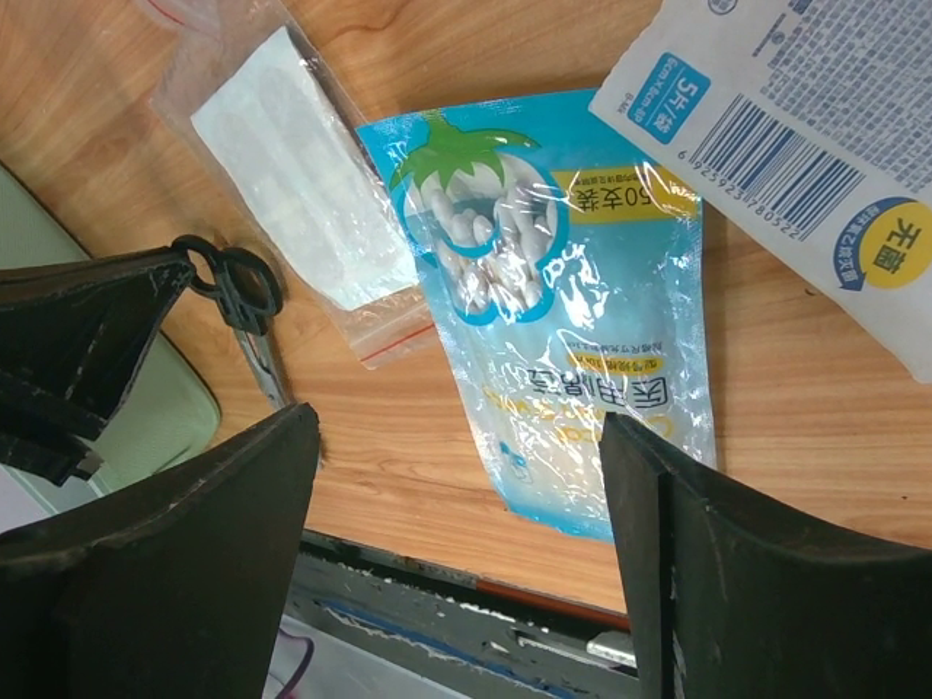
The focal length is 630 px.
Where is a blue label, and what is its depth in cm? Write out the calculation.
Pixel: (674, 88)
Endpoints: (644, 128), (690, 66)
Apparent span = sqrt((690 - 644)^2 + (128 - 66)^2) = 77 px
Actual span ≈ 1.4 cm
Depth = focal length * actual span / apparent span = 630 * 1.4 / 77 = 11.5 cm
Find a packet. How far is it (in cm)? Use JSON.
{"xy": [554, 226], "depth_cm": 16.0}
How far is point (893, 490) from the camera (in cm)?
16.4
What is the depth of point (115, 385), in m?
0.263
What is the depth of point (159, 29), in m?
0.220
